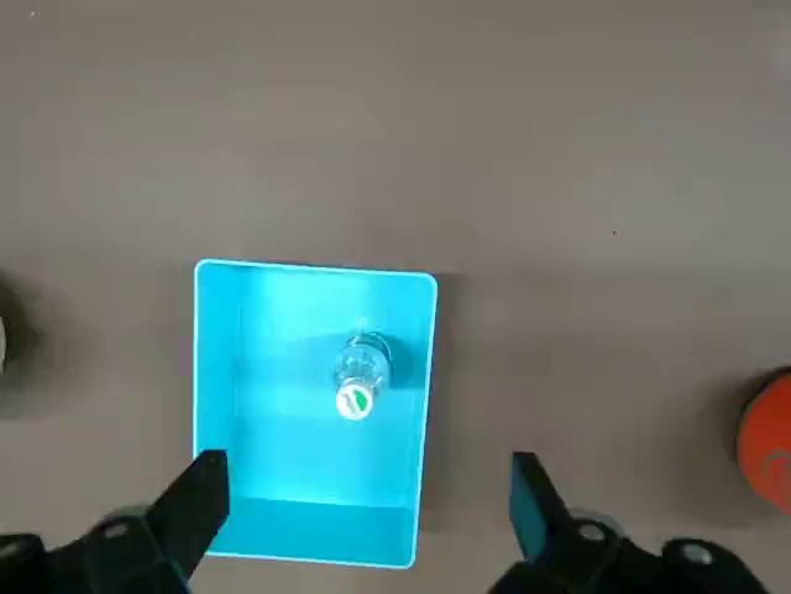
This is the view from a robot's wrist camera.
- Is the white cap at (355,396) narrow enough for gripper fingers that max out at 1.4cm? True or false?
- false
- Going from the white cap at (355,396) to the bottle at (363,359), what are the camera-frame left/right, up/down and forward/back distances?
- right: 0.0cm; up: 2.0cm; forward: 10.7cm
